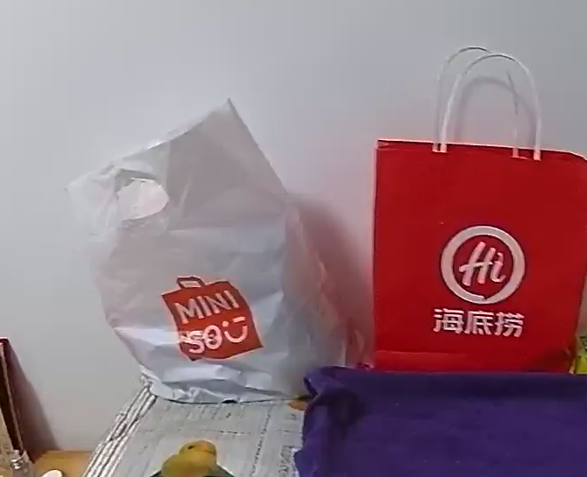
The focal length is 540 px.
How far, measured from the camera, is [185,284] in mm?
543

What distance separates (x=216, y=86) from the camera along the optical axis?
0.645m

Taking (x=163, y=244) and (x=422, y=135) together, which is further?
(x=422, y=135)

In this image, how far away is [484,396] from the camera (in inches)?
21.10

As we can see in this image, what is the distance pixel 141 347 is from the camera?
22.84 inches

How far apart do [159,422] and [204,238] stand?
0.697 ft

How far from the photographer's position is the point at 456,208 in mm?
524

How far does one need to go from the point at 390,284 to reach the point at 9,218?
56.6cm

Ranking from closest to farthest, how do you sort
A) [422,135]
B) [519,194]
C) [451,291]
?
[519,194] → [451,291] → [422,135]

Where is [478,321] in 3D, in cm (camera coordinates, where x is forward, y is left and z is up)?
(54.7, -19.7, -8.6)

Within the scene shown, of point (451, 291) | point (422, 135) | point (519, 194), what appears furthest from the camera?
point (422, 135)

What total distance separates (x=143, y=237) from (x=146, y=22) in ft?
1.011

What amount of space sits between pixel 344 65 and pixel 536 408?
1.473 ft

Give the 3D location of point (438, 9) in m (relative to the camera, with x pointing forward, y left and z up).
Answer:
(0.582, -0.146, 0.279)

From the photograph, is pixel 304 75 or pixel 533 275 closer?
pixel 533 275

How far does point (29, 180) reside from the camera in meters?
0.714

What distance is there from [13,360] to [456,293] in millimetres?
697

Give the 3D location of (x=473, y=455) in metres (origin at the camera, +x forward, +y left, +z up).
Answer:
(0.451, -0.165, -0.200)

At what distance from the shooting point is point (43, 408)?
816 mm

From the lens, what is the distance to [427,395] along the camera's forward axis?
54.5cm

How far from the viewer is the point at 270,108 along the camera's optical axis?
642mm

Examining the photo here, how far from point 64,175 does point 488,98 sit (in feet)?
1.796

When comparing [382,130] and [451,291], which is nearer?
[451,291]
